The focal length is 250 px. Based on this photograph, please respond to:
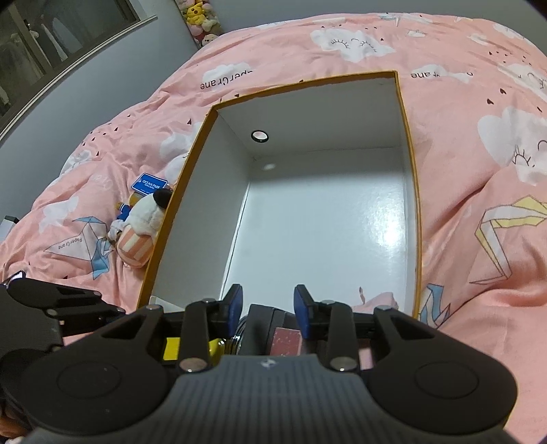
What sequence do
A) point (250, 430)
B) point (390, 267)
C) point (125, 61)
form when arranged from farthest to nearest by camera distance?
point (125, 61)
point (390, 267)
point (250, 430)

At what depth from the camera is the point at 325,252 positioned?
263 millimetres

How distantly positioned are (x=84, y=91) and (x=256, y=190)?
5.099 ft

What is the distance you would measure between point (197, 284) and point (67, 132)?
150.8 cm

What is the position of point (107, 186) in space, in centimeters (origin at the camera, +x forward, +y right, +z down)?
(38.7, -28.6, -7.8)

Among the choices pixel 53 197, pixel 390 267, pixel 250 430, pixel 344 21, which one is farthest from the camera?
pixel 344 21

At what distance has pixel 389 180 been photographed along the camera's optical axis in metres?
0.26

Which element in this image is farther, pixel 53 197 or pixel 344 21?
pixel 344 21

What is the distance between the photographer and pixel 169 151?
1.438 feet

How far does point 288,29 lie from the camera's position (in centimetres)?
60.7

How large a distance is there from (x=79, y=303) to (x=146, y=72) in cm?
190.3

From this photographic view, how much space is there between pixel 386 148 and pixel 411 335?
26.7 centimetres

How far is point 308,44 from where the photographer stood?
55.6 centimetres

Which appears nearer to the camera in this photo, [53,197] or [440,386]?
[440,386]

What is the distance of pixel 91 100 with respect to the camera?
115.2 cm

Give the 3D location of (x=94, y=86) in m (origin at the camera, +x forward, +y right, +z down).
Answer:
(1.132, -1.089, -0.902)

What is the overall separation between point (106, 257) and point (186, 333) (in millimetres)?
376

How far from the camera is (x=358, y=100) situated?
22.9cm

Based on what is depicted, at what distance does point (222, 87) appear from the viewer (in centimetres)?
57.9

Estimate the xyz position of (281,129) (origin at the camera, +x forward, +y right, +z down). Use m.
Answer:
(0.300, 0.015, -0.124)

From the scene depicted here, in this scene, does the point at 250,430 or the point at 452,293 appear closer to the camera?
the point at 250,430

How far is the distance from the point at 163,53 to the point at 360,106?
1.97m

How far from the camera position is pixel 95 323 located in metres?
0.14
